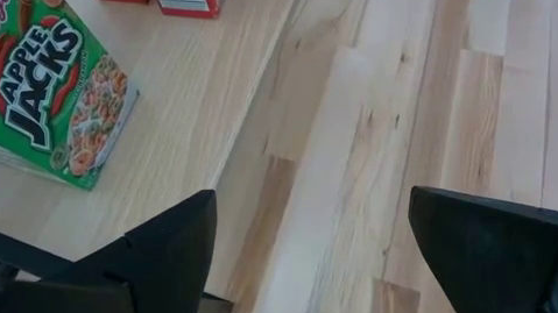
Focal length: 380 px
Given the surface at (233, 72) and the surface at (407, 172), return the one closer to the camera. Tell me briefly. The surface at (233, 72), it seems.
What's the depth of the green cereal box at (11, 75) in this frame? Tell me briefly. 15.3 centimeters.
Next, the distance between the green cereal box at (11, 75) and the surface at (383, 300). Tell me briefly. Around 30.1 centimeters.
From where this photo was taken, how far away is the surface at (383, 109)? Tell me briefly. The surface at (383, 109) sits about 38.7 centimeters away.
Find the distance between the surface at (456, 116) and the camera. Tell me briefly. 37.6 centimeters.
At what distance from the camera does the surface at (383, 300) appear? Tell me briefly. Its depth is about 31.9 centimeters.
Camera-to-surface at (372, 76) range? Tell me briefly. About 40.3 centimeters from the camera.
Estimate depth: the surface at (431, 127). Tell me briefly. Estimated at 37.4 centimeters.
